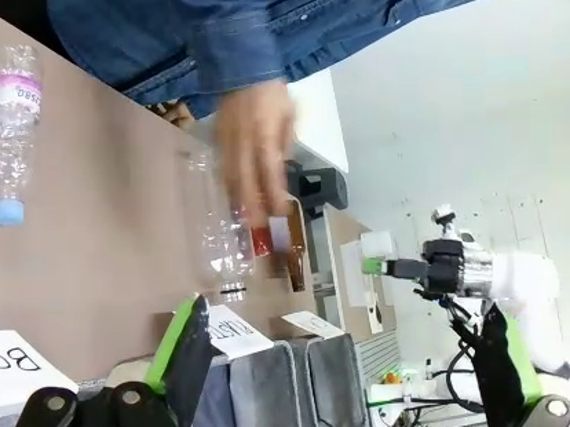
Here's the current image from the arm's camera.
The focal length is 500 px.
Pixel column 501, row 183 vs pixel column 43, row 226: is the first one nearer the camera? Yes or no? No.
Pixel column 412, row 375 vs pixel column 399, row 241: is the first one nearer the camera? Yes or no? Yes.
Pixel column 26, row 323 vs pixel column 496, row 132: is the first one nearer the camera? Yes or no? Yes.
